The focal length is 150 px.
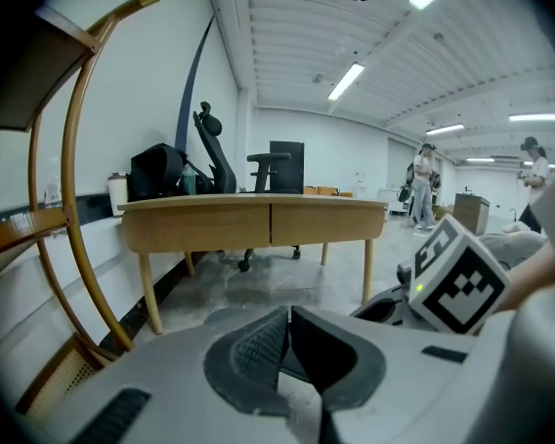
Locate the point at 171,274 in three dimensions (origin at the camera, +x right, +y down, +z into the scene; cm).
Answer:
(-54.8, 26.3, 64.4)

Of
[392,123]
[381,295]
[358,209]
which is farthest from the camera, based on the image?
[392,123]

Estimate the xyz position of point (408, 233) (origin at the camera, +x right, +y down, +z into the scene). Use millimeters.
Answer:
(1996, 153, 1765)

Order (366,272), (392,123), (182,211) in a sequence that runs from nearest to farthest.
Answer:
(182,211) < (366,272) < (392,123)

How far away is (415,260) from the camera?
0.362 feet

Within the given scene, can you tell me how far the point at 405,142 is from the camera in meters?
3.774

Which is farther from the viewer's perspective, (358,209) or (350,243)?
(350,243)

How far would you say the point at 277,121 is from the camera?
3500 millimetres

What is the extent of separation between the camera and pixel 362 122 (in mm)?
3520

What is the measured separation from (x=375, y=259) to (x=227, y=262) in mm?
1125

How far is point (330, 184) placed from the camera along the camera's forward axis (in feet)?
12.639

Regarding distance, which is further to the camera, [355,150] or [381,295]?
[355,150]

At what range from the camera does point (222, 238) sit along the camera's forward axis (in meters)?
0.361

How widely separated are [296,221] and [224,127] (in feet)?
7.531

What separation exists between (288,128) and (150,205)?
13.502 feet

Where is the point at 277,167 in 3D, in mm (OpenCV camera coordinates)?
(2, -626, 1635)

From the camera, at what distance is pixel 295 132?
357.1 centimetres

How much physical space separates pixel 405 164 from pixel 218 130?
573.0 centimetres

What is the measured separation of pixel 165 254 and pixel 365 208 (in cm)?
88.3

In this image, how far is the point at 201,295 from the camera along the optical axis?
0.619m

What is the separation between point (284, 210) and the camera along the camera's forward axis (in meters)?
0.373

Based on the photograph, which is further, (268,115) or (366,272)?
(268,115)

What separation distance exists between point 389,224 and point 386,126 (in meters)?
3.501
